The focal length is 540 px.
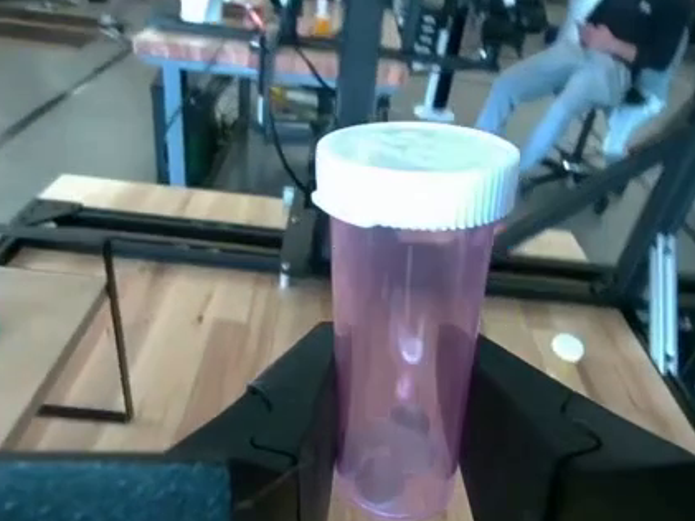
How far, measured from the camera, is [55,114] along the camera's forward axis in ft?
9.87

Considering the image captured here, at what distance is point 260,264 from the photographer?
0.64 metres

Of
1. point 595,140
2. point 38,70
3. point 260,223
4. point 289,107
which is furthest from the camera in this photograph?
point 38,70

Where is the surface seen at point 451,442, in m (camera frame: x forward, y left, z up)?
(0.089, -0.017, -0.030)

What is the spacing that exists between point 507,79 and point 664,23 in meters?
0.75

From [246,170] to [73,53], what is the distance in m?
2.34

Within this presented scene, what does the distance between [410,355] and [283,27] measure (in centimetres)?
164.6

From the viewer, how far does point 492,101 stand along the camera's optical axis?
2.69m

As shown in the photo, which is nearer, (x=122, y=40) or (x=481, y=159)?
(x=481, y=159)

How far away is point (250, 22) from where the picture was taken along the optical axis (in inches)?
65.91

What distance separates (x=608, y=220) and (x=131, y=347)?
104.18 inches

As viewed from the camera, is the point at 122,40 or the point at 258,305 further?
the point at 122,40

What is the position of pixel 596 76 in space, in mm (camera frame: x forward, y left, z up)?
(2488, -1175, 867)

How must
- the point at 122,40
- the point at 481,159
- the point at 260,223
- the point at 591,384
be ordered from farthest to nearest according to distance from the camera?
the point at 122,40 > the point at 260,223 > the point at 591,384 > the point at 481,159

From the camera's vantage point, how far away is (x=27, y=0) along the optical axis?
15.717 ft

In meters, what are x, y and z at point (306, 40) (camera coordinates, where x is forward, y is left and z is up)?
(1.597, 0.124, 0.661)

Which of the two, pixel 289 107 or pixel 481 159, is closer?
pixel 481 159

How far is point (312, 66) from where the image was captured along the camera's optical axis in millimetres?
1518

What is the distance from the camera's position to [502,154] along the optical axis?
7.6 centimetres

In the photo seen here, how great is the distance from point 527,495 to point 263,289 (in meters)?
0.56

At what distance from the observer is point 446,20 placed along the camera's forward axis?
1814 mm

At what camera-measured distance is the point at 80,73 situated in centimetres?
358.4

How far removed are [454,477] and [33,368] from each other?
11.10 inches
